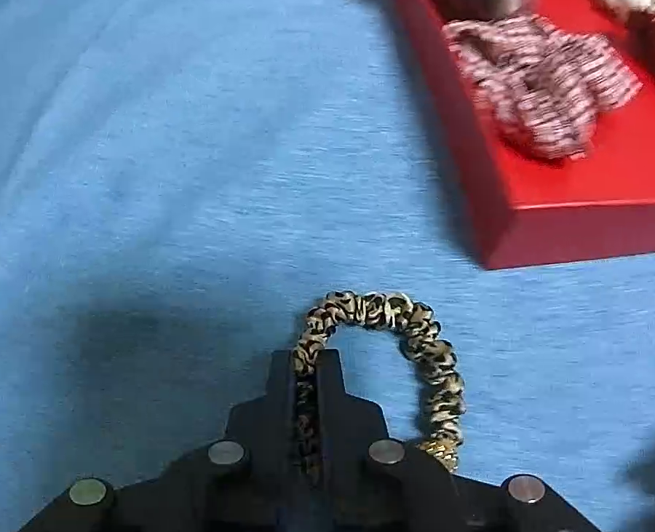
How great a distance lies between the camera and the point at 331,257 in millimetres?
145

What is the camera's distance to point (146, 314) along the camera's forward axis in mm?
135

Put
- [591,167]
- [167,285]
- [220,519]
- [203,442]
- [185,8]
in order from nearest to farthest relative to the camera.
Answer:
[220,519], [203,442], [167,285], [591,167], [185,8]

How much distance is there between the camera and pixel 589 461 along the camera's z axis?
0.107m

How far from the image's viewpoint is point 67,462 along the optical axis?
10.9 centimetres

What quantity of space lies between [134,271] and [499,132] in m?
0.149

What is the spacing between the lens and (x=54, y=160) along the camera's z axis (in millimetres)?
172

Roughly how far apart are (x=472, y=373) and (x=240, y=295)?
7.5cm

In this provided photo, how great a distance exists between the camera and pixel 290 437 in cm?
8.0

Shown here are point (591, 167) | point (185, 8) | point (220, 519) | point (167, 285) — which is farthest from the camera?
point (185, 8)

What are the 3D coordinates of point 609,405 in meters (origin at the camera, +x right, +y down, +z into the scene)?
(0.088, 0.044, 0.115)

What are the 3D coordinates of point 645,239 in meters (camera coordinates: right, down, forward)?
(0.116, -0.008, 0.132)

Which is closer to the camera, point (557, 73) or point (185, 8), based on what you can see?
point (557, 73)

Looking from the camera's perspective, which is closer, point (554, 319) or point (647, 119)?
point (554, 319)

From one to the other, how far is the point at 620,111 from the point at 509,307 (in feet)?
0.434

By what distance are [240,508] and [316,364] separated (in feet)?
0.160

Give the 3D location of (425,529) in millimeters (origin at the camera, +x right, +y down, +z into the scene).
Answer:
(14, 38, 55)

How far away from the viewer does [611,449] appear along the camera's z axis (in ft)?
0.353

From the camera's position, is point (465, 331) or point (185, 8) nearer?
point (465, 331)

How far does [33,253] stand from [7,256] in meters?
0.014

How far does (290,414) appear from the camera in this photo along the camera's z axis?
0.087m

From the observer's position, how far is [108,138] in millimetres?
177
